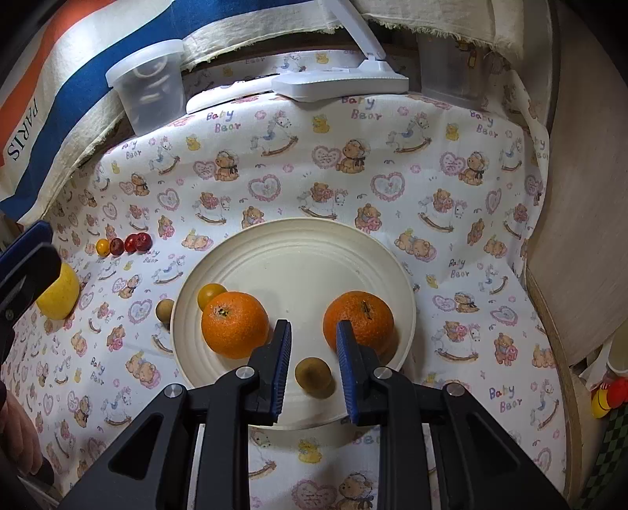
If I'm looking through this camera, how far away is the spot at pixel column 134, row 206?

About 26.7 centimeters

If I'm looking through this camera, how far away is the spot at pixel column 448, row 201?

About 22.0 centimeters

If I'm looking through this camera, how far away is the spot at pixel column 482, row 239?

About 24.0 centimeters

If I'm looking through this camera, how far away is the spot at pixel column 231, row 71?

About 24.0 centimeters

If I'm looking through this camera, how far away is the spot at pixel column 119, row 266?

About 26.5 centimeters

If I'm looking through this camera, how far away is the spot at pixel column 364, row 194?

About 24.8 centimeters

